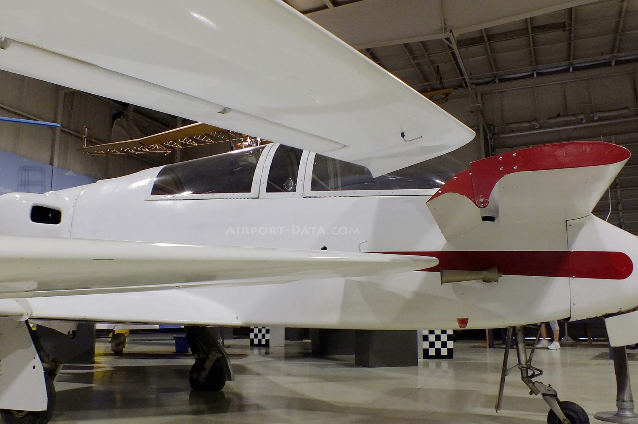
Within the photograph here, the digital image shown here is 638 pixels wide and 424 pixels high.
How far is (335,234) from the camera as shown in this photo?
3.17m

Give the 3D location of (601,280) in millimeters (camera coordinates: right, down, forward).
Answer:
(1612, 395, 2691)

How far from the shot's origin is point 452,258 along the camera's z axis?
2.92 m

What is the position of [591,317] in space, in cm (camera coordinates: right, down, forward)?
(160, 63, 276)

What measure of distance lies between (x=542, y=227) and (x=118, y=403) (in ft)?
11.5

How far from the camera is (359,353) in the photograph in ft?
24.3

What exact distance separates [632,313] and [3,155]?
1460cm

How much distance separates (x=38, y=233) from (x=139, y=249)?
3162 millimetres

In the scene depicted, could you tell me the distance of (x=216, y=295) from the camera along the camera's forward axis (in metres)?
3.21

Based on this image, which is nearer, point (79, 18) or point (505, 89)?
point (79, 18)

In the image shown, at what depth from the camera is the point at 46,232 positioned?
12.4 feet

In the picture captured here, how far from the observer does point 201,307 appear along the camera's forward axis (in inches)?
124

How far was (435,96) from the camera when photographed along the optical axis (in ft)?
43.4

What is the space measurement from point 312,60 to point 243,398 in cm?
307

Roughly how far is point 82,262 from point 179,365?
21.2 feet

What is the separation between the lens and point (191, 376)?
443 centimetres

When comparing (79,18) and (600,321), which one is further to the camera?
(600,321)

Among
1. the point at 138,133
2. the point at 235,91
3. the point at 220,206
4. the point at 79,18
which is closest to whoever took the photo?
the point at 79,18

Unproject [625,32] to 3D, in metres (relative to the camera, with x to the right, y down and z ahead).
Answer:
(8.20, -4.80, 12.95)

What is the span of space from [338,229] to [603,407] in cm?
285

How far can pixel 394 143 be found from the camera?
9.31 feet

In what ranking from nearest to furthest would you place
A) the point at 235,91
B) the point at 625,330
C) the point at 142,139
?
1. the point at 235,91
2. the point at 625,330
3. the point at 142,139
